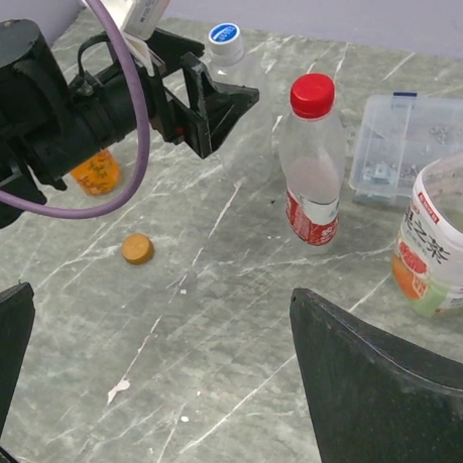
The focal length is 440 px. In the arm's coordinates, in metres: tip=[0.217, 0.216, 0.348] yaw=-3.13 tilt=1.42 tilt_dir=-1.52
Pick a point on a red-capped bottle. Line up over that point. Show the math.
Red-capped bottle: at (312, 141)
Spot straight below the gripper: (274, 431)
Offset right in the image ≈ 0.074 m
Offset up in the image ≈ 0.188 m
Image right, in the arm's axes = (cos(yaw), sin(yaw)) = (cos(-3.13), sin(-3.13)) = (-1.000, -0.012)
Image up, in the arm's axes = (-sin(yaw), cos(yaw)) = (0.012, -1.000)
Move = offset right × image right + offset up × image up = 0.074 × (-1.000, -0.012) + 0.188 × (0.012, -1.000) = (-0.072, -0.189) m
Goal = tip + move = (0.217, 0.216) + (-0.072, -0.189) = (0.145, 0.027) m
Length of the move = √((-0.072)² + (-0.189)²) = 0.202 m
Lined up to begin with (within 0.02 m)? 0.202 ≥ 0.02, so no
